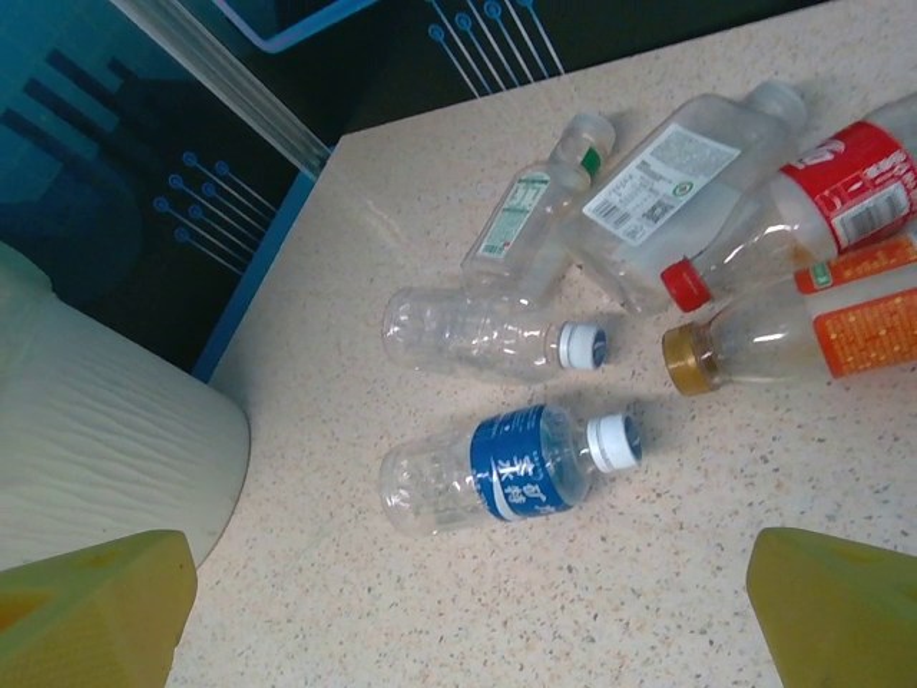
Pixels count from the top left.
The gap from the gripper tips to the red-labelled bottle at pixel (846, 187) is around 29.1 centimeters.
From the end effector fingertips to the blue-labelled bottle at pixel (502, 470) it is 22.3 centimeters.
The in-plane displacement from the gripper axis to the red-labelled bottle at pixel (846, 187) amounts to 19.1 centimeters to the right and 2.2 centimeters up.
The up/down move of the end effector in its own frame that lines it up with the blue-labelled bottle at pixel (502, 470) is 12.7 centimeters down.
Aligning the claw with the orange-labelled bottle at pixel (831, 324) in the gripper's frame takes 16.9 centimeters to the right and 3.1 centimeters down.
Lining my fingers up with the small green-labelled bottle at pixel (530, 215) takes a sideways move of 4.7 centimeters to the right.
